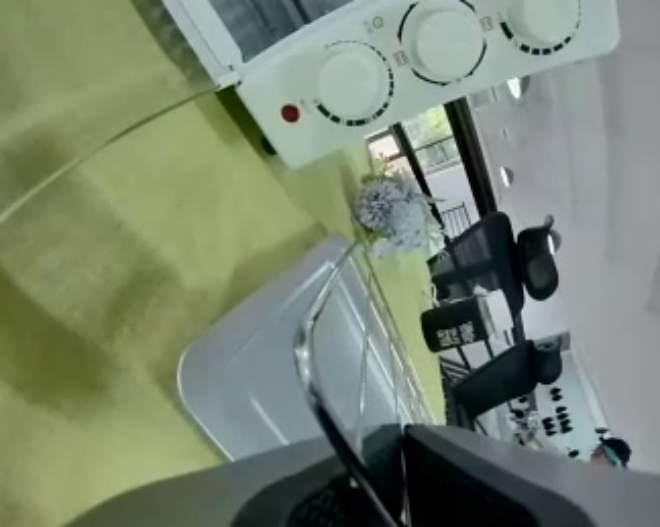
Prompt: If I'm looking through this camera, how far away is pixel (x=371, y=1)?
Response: Its depth is about 0.154 m.

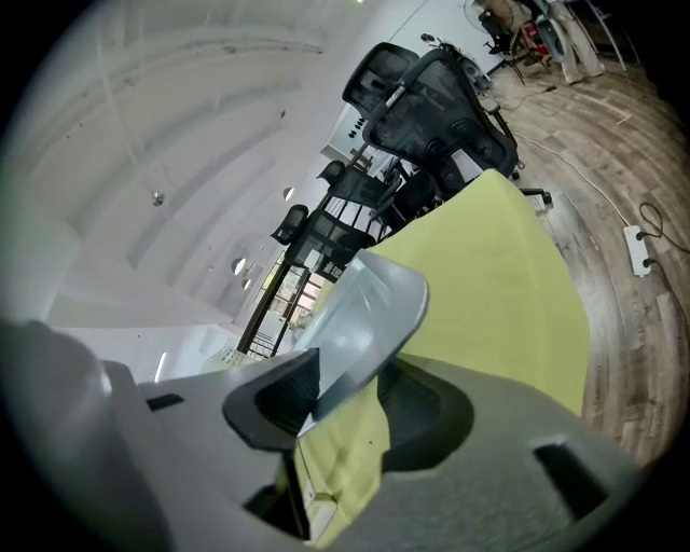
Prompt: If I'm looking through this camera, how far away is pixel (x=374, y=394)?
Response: Its depth is about 0.222 m.

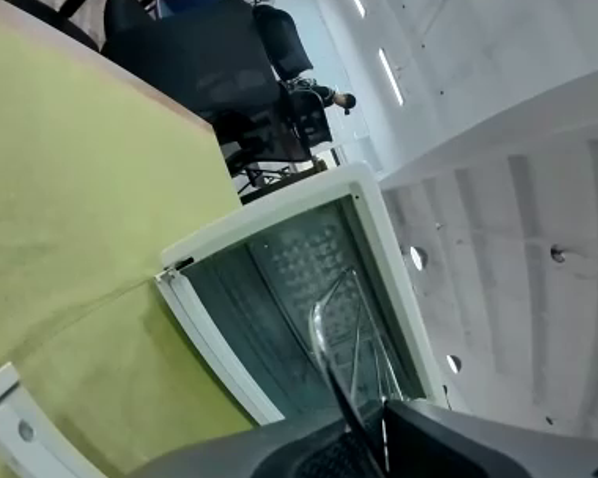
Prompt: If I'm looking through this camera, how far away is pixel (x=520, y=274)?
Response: Its depth is about 2.805 m.

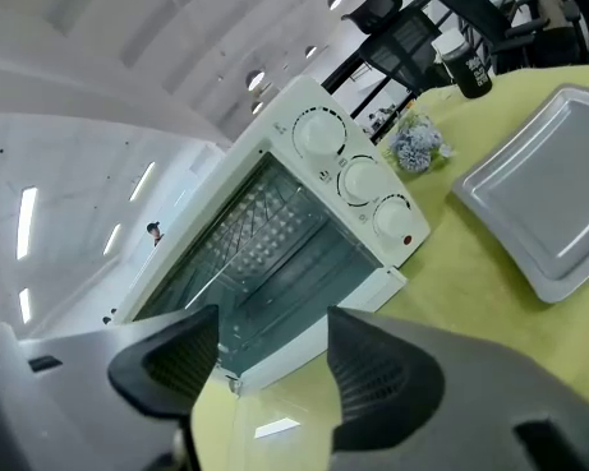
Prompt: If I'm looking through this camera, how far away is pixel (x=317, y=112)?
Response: Its depth is about 0.165 m.

